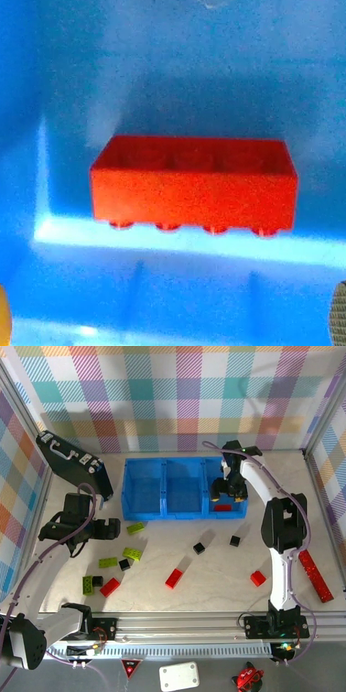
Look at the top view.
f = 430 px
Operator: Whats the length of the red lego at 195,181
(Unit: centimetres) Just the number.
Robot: 6.4
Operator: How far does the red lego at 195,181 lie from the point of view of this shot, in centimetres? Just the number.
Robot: 13.2
